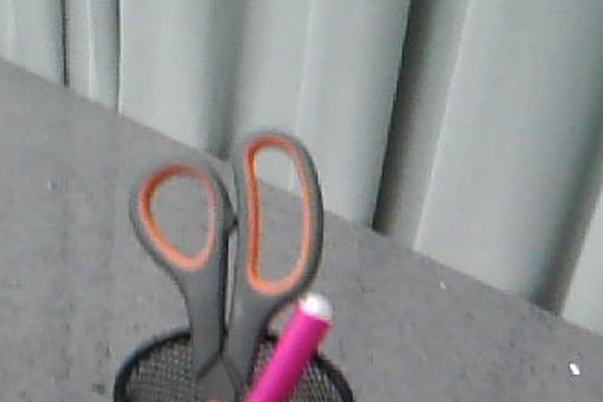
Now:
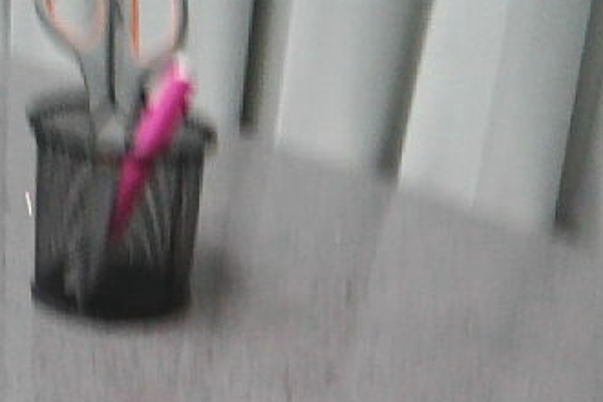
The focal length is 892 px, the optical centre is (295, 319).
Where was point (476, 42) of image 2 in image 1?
out of view
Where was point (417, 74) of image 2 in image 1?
[597, 188]
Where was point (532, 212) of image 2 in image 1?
out of view
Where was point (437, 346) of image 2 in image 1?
out of view
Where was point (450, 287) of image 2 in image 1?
out of view
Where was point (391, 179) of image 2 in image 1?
[556, 310]
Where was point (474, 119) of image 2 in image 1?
out of view
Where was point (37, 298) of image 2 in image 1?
out of view
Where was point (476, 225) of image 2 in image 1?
out of view
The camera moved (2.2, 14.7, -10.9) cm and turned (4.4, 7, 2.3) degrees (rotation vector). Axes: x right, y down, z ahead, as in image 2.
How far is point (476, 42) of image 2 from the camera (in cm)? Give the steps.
Same point in image 1: out of view, so can't triangulate
Depth by eye ≈ 63.9 cm
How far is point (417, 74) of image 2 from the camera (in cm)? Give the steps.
Same point in image 1: (597, 188)
Lens distortion: small
With the camera's turn undone = (597, 188) rotated by (-4.4, -7, -2.3) degrees = (474, 251)
Shift in y = 251 - 74 = 177 px
Pixels from centre = 251 - 319 = -68 px
Depth = (focal length * move down - pixels from centre * move ahead) / shift = (892 * 14.7 - (-68) * (-10.9)) / 177 = (13112.4 - 741.2) / 177 = 12371.2 / 177 = 69.9 cm
